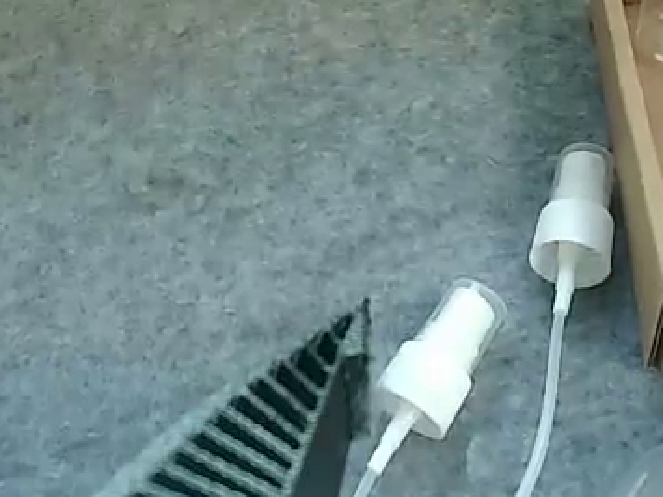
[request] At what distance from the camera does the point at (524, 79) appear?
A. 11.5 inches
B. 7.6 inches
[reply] A
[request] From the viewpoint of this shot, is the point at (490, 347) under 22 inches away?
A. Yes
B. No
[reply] A
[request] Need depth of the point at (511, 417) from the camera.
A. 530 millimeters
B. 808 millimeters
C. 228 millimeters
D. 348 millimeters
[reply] C
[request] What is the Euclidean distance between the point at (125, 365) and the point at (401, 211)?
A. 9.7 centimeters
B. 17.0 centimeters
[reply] A
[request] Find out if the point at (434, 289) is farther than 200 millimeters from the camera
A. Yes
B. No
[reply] A
